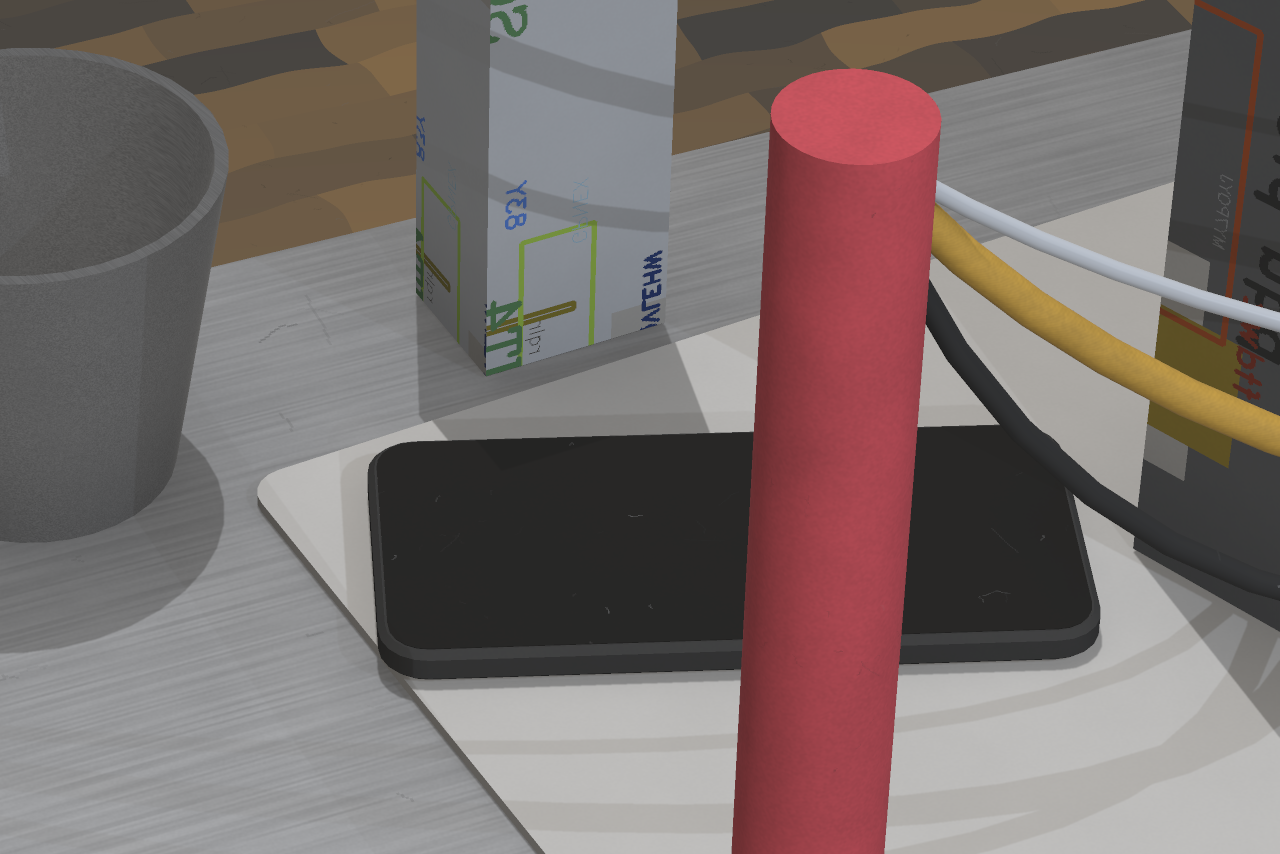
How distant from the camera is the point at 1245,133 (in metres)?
1.051

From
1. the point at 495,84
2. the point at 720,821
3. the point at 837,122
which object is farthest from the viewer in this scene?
the point at 495,84

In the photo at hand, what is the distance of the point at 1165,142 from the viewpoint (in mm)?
1264

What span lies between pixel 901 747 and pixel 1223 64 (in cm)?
15.9

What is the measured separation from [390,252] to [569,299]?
0.196 ft

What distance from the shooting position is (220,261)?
9.171ft

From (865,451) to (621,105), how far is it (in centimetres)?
34.8

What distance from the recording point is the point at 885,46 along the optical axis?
2.982 m

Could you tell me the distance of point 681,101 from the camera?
2931 millimetres

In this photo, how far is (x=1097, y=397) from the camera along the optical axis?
1.177 meters

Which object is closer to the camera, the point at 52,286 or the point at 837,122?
the point at 837,122

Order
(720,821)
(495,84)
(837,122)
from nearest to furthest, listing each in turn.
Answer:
(837,122) → (720,821) → (495,84)

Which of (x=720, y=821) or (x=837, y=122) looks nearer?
(x=837, y=122)

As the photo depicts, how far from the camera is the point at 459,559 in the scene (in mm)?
1111

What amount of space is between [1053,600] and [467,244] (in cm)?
16.3

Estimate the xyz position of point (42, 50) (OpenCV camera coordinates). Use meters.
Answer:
(-0.133, -0.084, 1.138)

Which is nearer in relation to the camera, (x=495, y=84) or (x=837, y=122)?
(x=837, y=122)

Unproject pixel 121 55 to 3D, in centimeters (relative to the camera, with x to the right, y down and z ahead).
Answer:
(-29.9, -21.4, 295.2)

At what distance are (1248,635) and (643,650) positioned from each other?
13.3 cm

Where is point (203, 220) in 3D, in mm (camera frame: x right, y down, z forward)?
(-93, -44, 1091)

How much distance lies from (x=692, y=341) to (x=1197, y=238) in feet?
0.514

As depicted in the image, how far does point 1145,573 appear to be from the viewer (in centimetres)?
112.7

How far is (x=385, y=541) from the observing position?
111.5 centimetres
